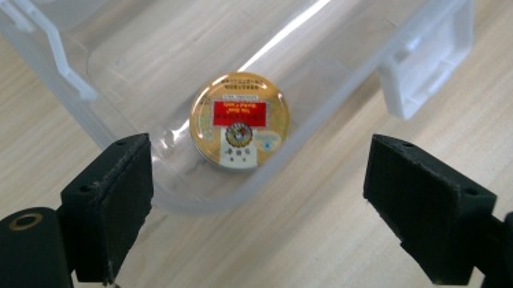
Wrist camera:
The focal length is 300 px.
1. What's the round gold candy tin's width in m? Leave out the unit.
0.07
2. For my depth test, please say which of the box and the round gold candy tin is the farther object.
box
